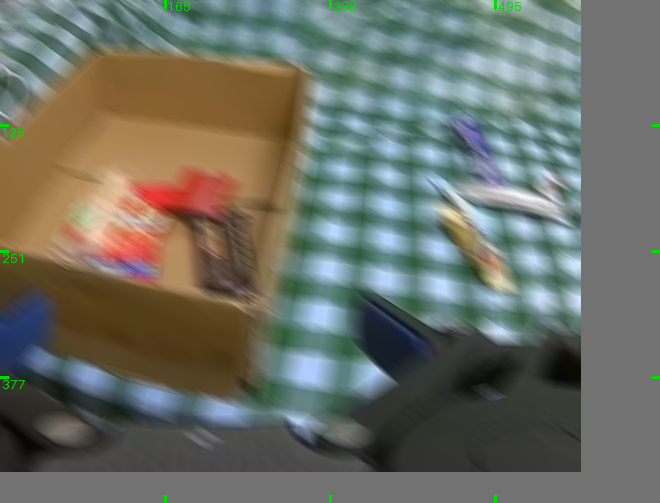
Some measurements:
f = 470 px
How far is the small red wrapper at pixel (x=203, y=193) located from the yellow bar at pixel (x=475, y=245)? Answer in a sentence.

The Euclidean distance from the small red wrapper at pixel (x=203, y=193) to the yellow bar at pixel (x=475, y=245) measures 29.6 centimeters.

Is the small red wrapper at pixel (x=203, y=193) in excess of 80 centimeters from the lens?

no

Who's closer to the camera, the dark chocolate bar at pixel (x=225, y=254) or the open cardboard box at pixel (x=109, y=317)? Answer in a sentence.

Between the dark chocolate bar at pixel (x=225, y=254) and the open cardboard box at pixel (x=109, y=317), the one that comes first in depth is the open cardboard box.

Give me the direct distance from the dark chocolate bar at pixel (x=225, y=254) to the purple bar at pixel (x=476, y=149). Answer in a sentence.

The vector from the dark chocolate bar at pixel (x=225, y=254) to the purple bar at pixel (x=476, y=149) has a length of 38.3 centimeters.

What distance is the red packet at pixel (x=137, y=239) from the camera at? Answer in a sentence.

The camera sees the red packet at pixel (x=137, y=239) at a depth of 42.5 centimeters.

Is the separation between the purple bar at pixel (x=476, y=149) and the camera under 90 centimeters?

yes

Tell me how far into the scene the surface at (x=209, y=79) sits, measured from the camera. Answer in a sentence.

From the look of it, the surface at (x=209, y=79) is 53.3 centimeters from the camera.

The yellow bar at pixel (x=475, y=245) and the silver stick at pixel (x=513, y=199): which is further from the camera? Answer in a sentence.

Of the pair the yellow bar at pixel (x=475, y=245) and the silver stick at pixel (x=513, y=199), the one farther out is the silver stick.

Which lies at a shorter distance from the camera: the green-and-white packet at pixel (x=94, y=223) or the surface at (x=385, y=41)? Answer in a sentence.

Measured from the camera, the closer of the green-and-white packet at pixel (x=94, y=223) and the surface at (x=385, y=41) is the green-and-white packet at pixel (x=94, y=223).

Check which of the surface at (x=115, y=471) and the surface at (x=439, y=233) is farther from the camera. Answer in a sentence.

Of the surface at (x=115, y=471) and the surface at (x=439, y=233), the more distant from the viewpoint is the surface at (x=439, y=233).

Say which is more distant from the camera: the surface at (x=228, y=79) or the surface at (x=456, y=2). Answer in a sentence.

Of the surface at (x=228, y=79) and the surface at (x=456, y=2), the one farther from the camera is the surface at (x=456, y=2).

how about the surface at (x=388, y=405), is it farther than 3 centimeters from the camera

yes

